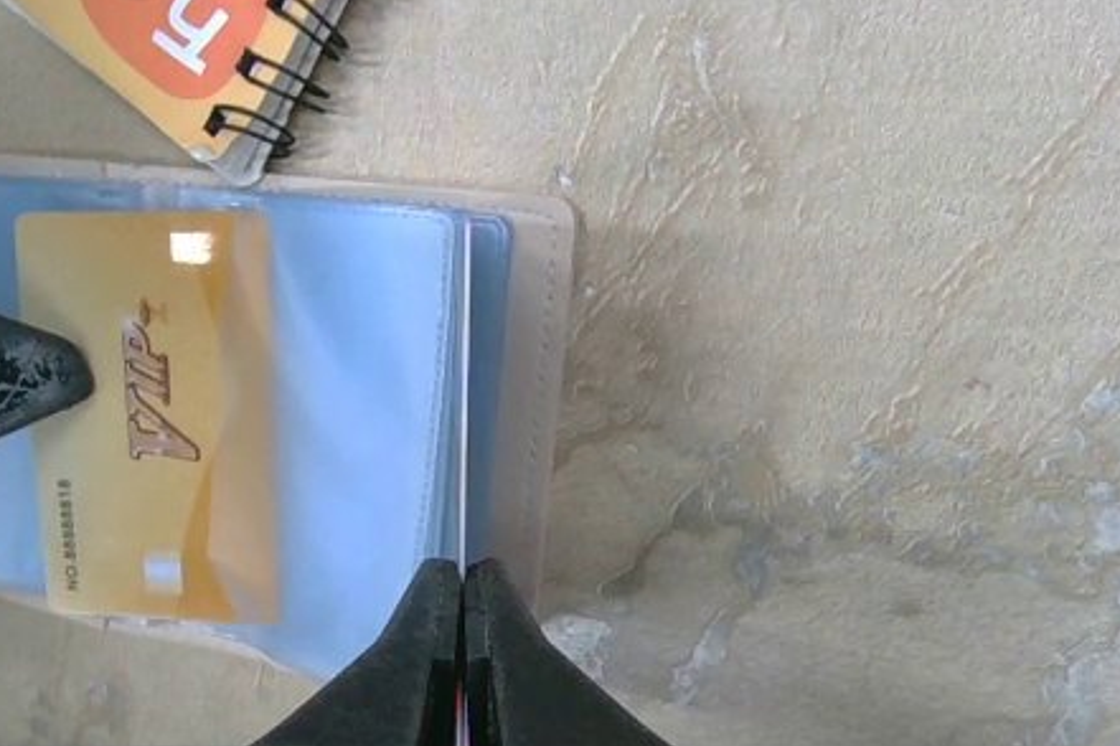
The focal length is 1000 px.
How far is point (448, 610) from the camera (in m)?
0.120
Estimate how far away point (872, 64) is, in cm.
15.4
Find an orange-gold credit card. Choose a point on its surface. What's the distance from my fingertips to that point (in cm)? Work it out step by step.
Where the fingertips would meet: at (464, 581), depth ≈ 15.0 cm
Orange-gold credit card: at (158, 468), depth ≈ 20.7 cm
Forward = object depth - fingertip depth = 20.7 - 15.0 = 5.7 cm
Right of the fingertips ≈ -6.4 cm
Down from the fingertips ≈ -1.7 cm
Distance = sqrt(forward^2 + right^2 + down^2) = sqrt(5.7^2 + (-6.4)^2 + (-1.7)^2) = 8.7 cm
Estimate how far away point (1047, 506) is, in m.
0.159
